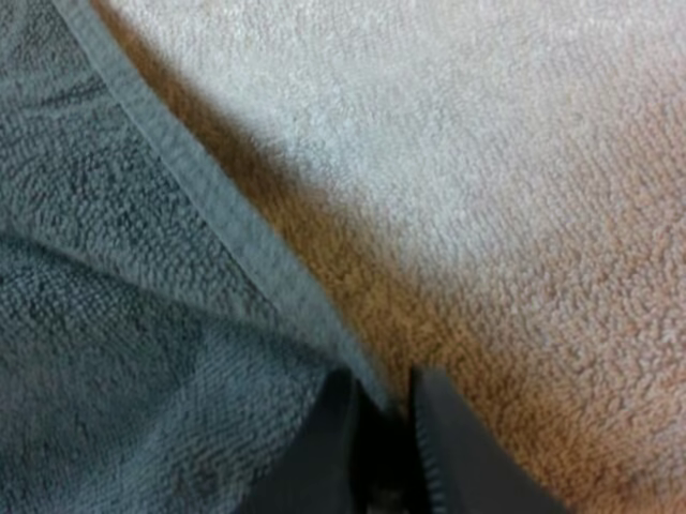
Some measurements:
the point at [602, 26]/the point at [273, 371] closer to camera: The point at [273, 371]
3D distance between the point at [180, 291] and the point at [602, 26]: 11.7 centimetres
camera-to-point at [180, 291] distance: 14.3 centimetres
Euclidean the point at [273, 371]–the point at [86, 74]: 9.2 centimetres
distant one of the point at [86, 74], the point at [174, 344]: The point at [86, 74]
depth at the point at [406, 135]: 15.9 centimetres
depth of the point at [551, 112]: 15.4 centimetres
